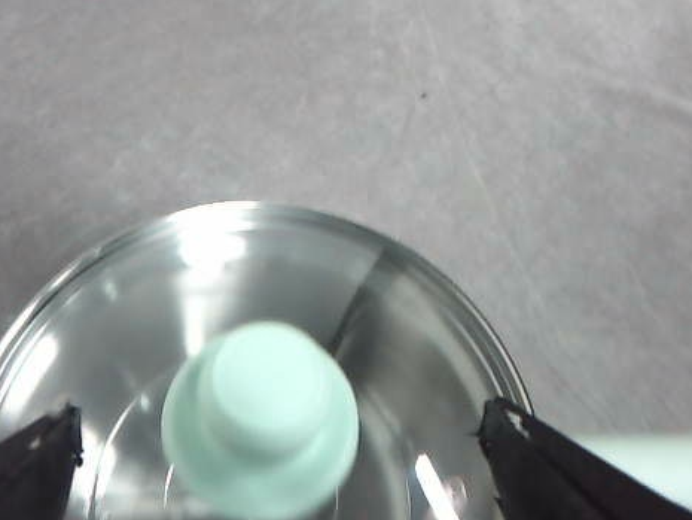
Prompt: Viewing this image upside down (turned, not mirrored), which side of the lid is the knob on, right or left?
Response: left

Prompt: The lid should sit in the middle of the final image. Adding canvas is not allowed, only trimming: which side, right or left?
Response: right

